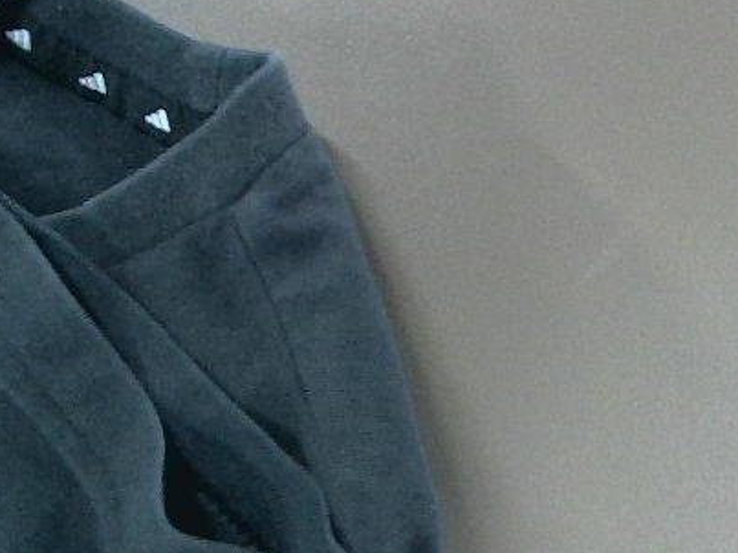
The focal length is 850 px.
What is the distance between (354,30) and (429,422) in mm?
91

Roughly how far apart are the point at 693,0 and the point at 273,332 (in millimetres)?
118

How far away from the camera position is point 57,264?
18.3 centimetres

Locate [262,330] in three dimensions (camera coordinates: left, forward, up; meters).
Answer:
(0.023, 0.183, -0.012)

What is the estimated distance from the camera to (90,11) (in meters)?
0.183

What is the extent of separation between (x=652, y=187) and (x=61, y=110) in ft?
0.440

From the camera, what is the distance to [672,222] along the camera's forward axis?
0.195 meters

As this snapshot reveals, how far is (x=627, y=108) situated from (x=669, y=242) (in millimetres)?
31

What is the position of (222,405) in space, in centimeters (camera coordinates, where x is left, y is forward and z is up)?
(3.2, 18.3, -2.8)

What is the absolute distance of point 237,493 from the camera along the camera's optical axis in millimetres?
183

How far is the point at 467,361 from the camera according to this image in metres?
0.196

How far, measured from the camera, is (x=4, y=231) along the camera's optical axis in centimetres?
17.9

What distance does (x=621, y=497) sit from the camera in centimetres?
19.9

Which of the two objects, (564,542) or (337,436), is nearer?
(337,436)

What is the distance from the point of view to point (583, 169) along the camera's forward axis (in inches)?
7.63

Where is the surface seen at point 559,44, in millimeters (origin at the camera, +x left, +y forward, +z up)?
(-42, 192, 52)

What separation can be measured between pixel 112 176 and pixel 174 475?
2.67 inches

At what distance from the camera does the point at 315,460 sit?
0.180 metres

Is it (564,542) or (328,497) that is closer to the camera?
(328,497)

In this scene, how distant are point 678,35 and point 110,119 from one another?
0.128 meters
